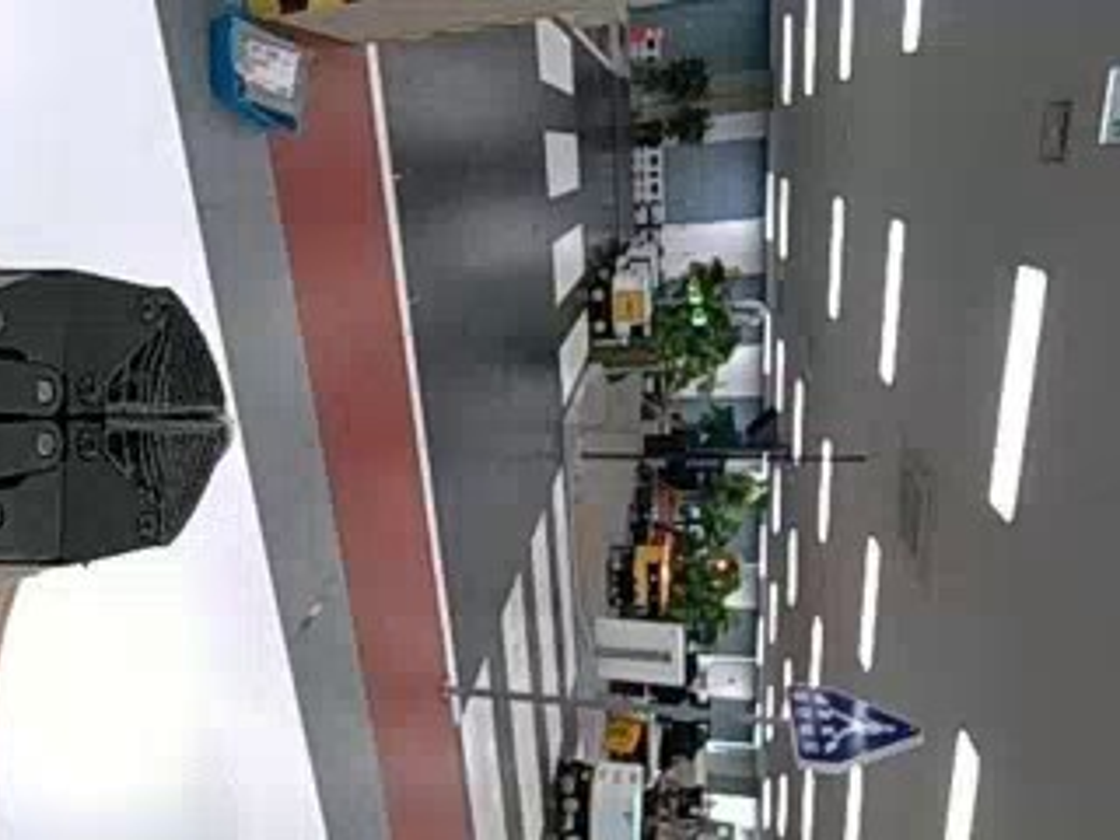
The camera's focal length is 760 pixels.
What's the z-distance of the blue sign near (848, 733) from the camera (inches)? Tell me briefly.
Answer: The z-distance from the camera to the blue sign near (848, 733) is 118.4in.
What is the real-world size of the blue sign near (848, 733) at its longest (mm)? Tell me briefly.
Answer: The object referred to as the blue sign near (848, 733) is roughly 470mm long.
